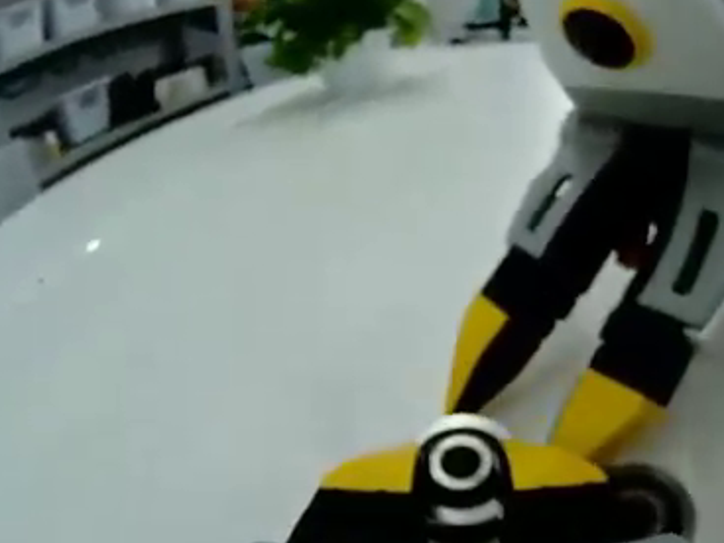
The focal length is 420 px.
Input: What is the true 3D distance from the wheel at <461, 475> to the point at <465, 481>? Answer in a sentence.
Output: Between the wheel at <461, 475> and the point at <465, 481>, the distance is 4 millimetres.
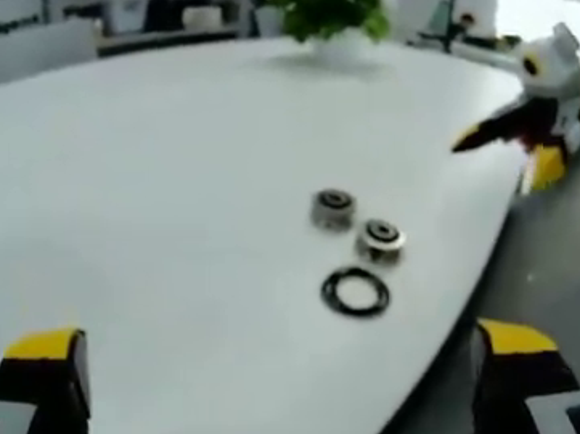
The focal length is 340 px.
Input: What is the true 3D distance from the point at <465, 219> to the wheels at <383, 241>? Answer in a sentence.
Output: Between the point at <465, 219> and the wheels at <383, 241>, the distance is 130 millimetres.
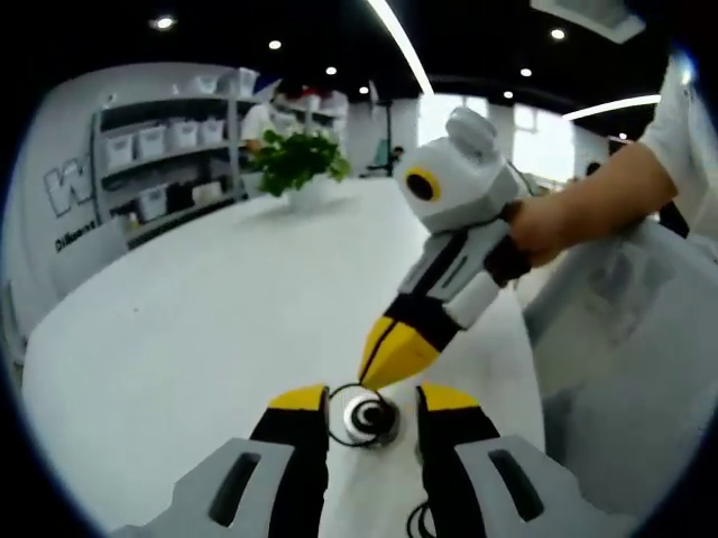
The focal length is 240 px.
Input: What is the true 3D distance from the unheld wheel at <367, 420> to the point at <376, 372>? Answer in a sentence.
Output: Between the unheld wheel at <367, 420> and the point at <376, 372>, the distance is 45 millimetres.
